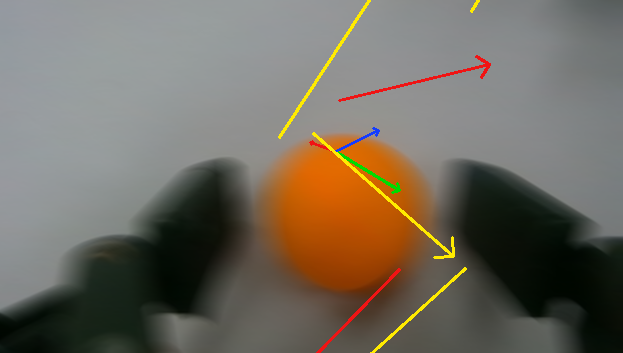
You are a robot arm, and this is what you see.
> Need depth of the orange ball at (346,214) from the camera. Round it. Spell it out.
Seven centimetres
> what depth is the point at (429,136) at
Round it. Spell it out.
Twelve centimetres
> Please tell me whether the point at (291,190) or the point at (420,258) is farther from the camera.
The point at (420,258)
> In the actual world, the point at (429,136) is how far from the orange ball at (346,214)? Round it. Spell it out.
Seven centimetres
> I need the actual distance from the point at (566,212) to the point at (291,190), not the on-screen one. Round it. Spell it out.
Six centimetres
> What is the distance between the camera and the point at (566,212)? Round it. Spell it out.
Six centimetres
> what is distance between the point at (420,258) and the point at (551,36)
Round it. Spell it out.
Thirteen centimetres
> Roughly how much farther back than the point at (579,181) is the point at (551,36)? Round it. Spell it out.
Four centimetres
